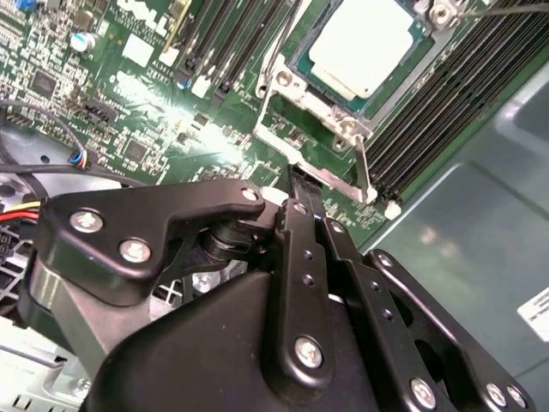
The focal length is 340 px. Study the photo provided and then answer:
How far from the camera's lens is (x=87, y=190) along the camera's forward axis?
23.3 cm

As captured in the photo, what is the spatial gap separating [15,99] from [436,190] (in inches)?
10.01

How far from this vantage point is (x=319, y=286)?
8.7cm

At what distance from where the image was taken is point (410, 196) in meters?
0.22

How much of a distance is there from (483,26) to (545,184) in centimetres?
8.7

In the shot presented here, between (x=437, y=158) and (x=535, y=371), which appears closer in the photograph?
(x=535, y=371)

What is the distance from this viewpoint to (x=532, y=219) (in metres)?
0.15

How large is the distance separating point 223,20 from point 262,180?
93 mm

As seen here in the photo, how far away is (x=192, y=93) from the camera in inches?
7.50

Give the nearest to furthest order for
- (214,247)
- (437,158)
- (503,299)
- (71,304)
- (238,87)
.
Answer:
(71,304) → (214,247) → (503,299) → (238,87) → (437,158)

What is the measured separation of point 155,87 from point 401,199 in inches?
6.32

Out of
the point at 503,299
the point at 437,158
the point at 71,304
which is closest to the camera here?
the point at 71,304

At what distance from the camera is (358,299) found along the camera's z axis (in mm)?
91

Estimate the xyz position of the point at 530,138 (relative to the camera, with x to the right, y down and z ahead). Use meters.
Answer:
(0.133, -0.034, 0.174)

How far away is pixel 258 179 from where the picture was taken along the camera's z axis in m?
0.22

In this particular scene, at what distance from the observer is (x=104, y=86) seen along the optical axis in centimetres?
18.7

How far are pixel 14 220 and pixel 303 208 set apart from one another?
0.505 ft

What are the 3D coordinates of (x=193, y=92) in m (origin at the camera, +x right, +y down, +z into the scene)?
(-0.041, -0.056, 0.172)

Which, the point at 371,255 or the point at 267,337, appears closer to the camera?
the point at 267,337

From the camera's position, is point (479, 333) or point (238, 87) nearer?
point (479, 333)

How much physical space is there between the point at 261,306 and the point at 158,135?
0.500 ft

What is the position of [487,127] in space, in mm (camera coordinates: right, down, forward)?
(127, -45, 200)

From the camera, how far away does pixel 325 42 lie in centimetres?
17.2
